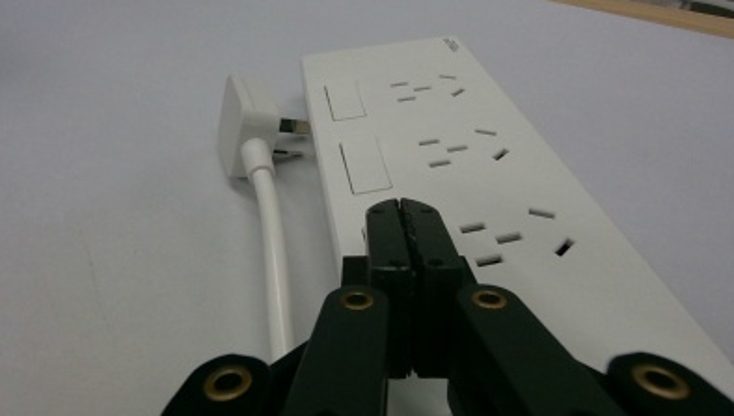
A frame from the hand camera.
Operator: What is the distance between the camera and the spot at pixel (306, 15) (centimetres)? Roughly is fine.
Robot: 31 cm
Operator: At what distance from the camera does the spot at pixel (133, 342) appear (centimetres)? Roughly is fine.
Robot: 13 cm
Operator: Where along the depth axis is the spot at pixel (224, 110), counting from the camera (centimetres)? Roughly is fine.
Robot: 18 cm
